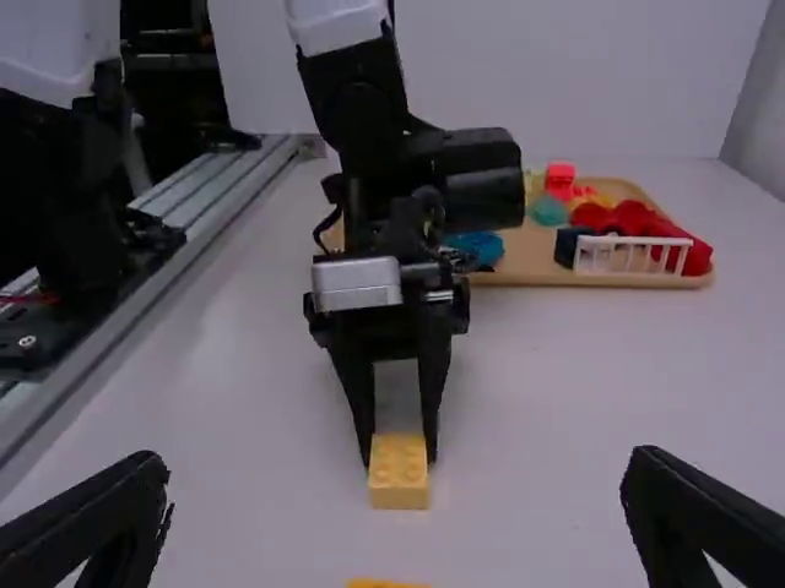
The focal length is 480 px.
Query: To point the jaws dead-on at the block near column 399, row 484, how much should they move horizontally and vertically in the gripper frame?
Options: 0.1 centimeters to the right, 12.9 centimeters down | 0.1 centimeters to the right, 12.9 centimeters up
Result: 0.1 centimeters to the right, 12.9 centimeters down
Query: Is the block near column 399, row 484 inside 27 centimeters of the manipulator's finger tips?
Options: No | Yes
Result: Yes
